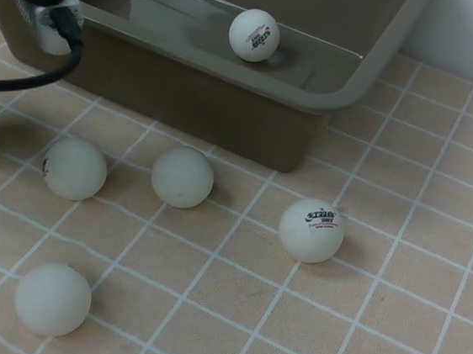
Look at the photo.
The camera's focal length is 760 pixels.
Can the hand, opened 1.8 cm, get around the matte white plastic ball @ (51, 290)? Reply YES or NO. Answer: NO
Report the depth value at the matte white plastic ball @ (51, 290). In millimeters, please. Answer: It's 402 mm away.
